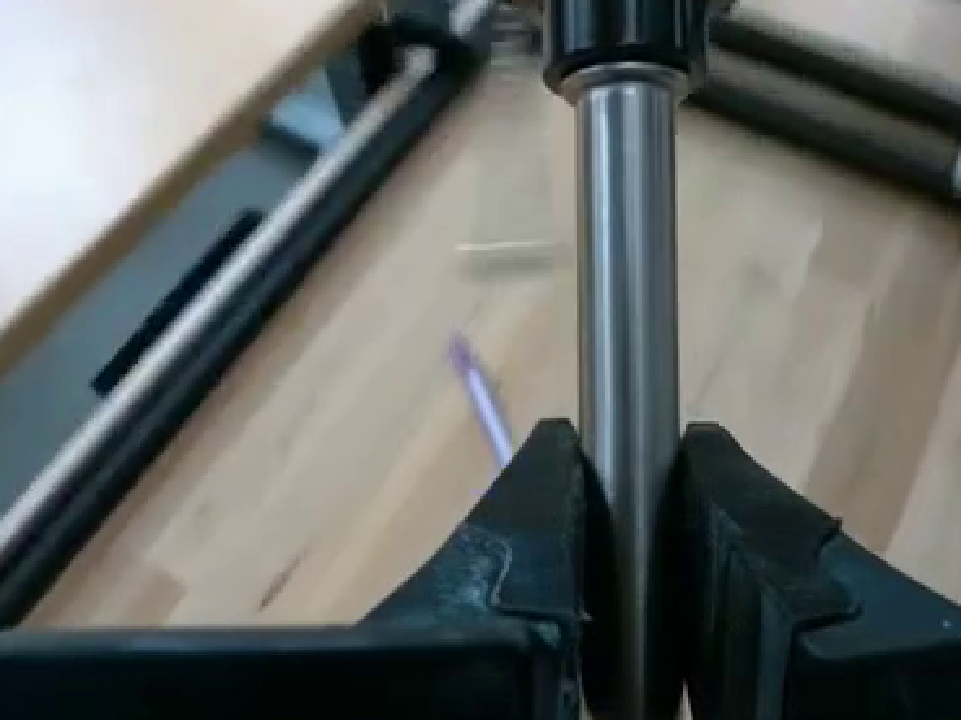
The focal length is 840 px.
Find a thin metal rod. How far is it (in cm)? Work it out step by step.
Location: (624, 94)
Opposite edges: (580, 422), (679, 422)
Span in pixels = 679 - 580 = 99 px
Physical span ~ 1.1 cm
Distance from the camera = focal length * physical span / span in pixels = 840 * 1.1 / 99 = 9.3 cm
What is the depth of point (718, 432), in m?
0.100
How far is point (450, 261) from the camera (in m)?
0.458
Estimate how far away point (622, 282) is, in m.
0.095
